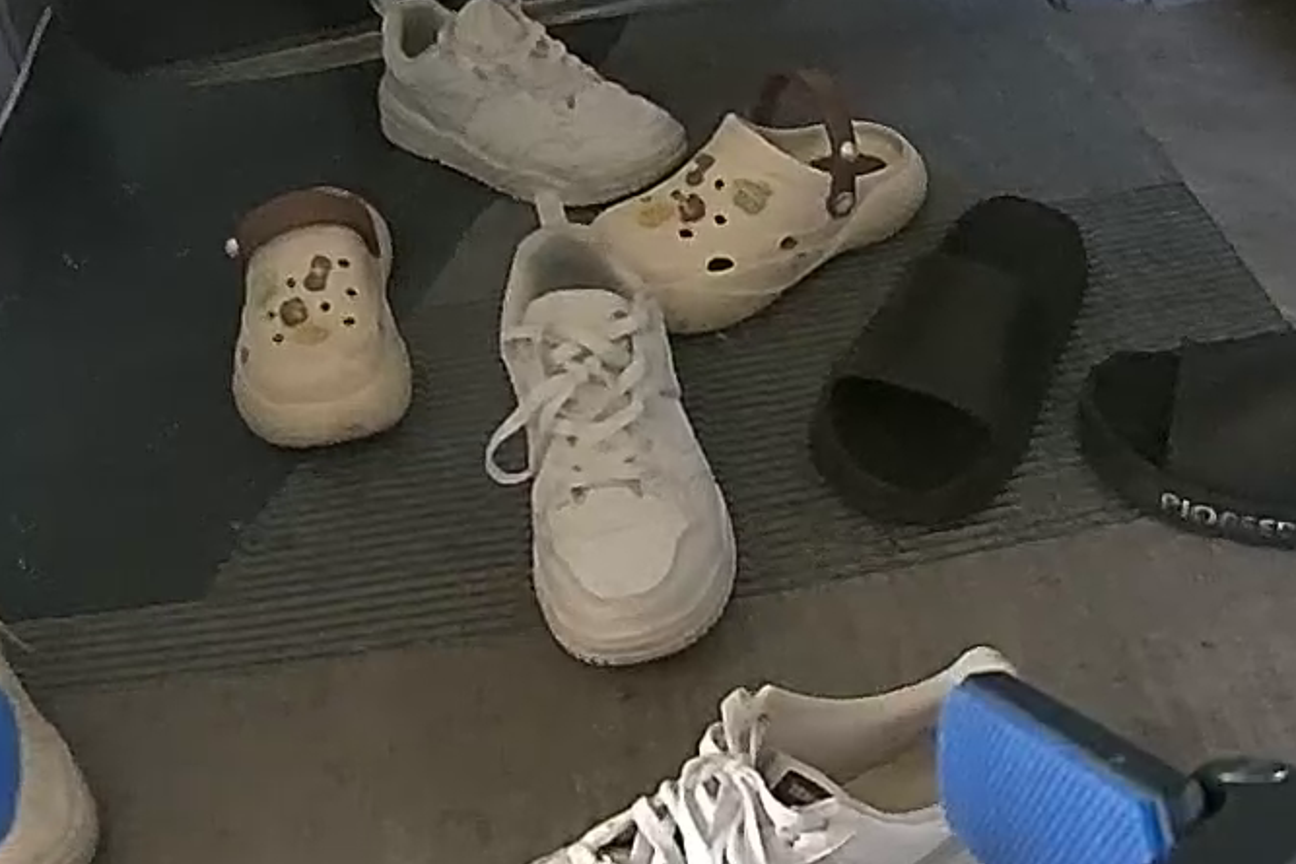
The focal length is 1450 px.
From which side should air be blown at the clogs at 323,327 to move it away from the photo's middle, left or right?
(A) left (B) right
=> (B) right
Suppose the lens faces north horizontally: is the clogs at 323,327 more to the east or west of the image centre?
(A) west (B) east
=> (A) west
